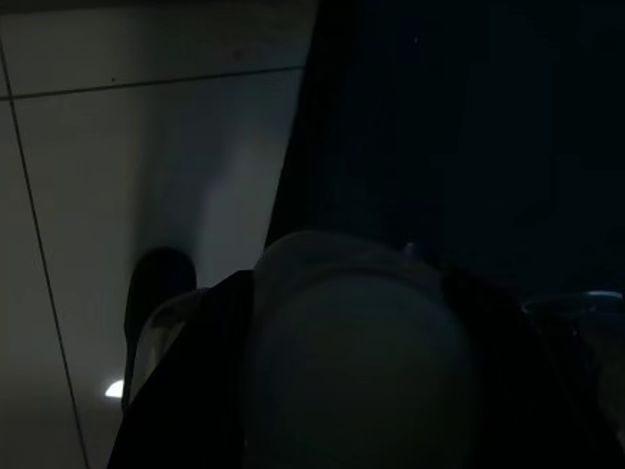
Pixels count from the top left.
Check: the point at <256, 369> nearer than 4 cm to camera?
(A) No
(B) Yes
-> (A)
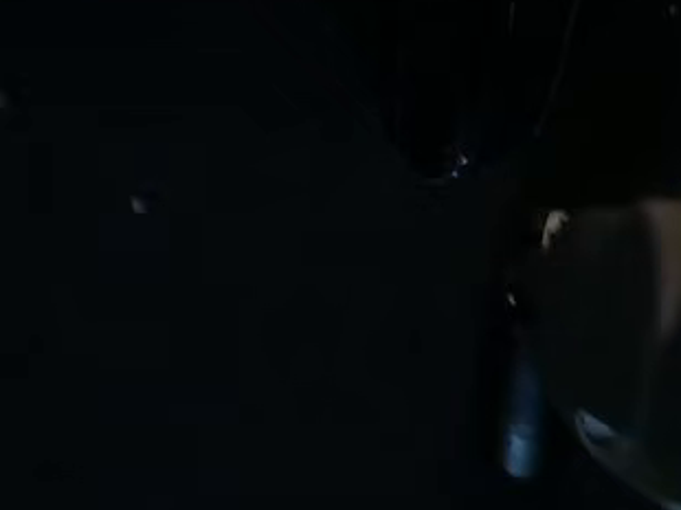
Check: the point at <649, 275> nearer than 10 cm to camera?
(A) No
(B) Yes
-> (A)
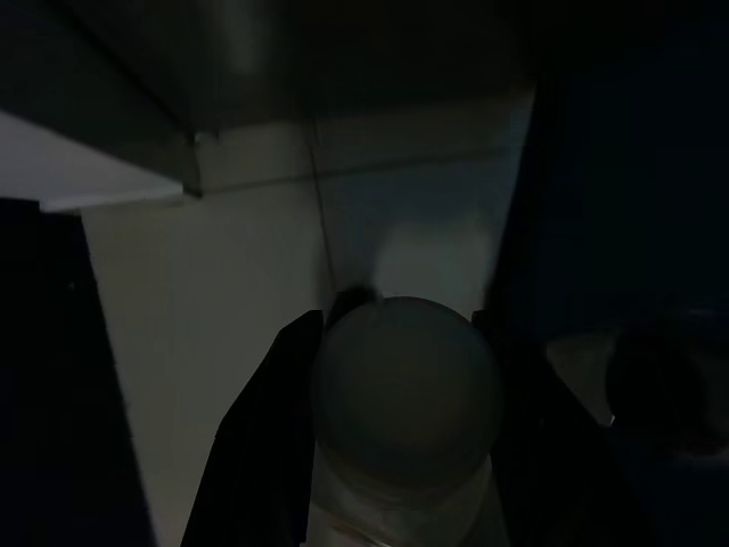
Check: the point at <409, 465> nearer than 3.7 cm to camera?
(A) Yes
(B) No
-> (B)
